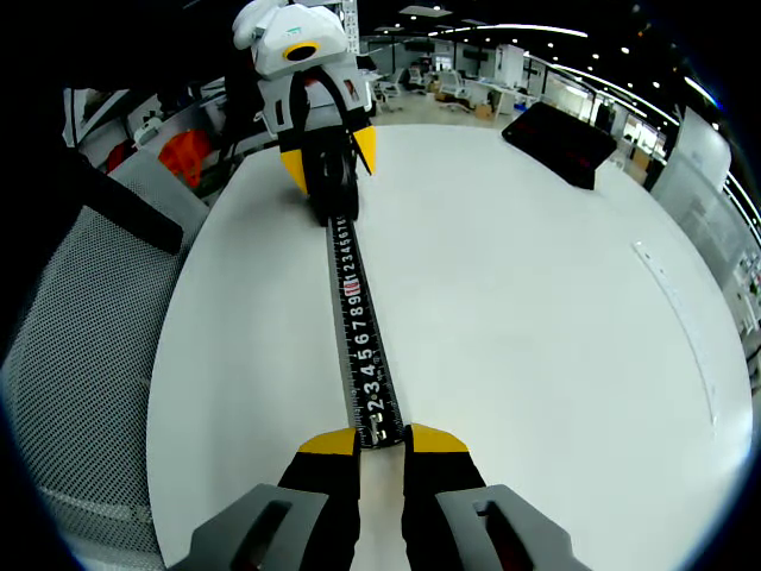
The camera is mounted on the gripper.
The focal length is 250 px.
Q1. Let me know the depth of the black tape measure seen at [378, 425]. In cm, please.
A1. about 11.5 cm

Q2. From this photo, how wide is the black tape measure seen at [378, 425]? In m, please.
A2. about 0.025 m

